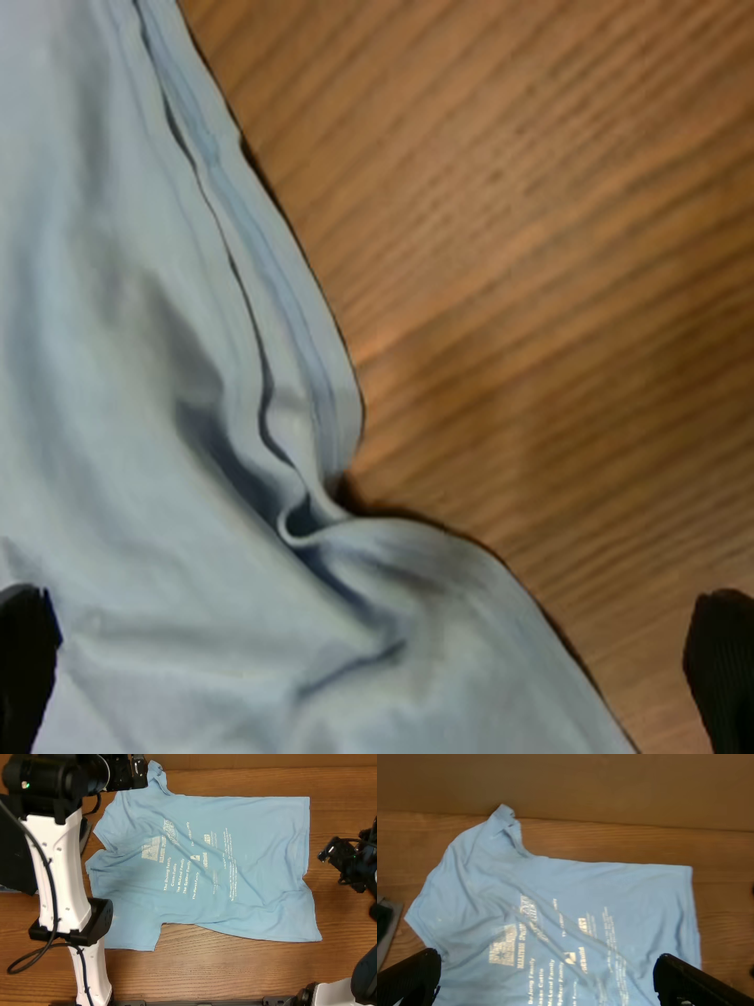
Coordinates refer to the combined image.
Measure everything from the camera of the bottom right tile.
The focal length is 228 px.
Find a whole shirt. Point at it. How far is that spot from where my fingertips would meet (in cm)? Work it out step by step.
Where the fingertips would meet: at (546, 960), depth ≈ 9.5 cm
Whole shirt: at (555, 915), depth ≈ 49.4 cm
Ahead = object depth − fingertip depth = 49.4 − 9.5 = 39.9 cm
Right of the fingertips ≈ 1.4 cm
Down from the fingertips ≈ 4.2 cm
Total distance = √(ahead² + right² + down²) = √(39.9² + 1.4² + 4.2²) = 40.1 cm
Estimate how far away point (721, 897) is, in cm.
62.9
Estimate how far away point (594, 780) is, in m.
0.44
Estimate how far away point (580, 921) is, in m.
0.51
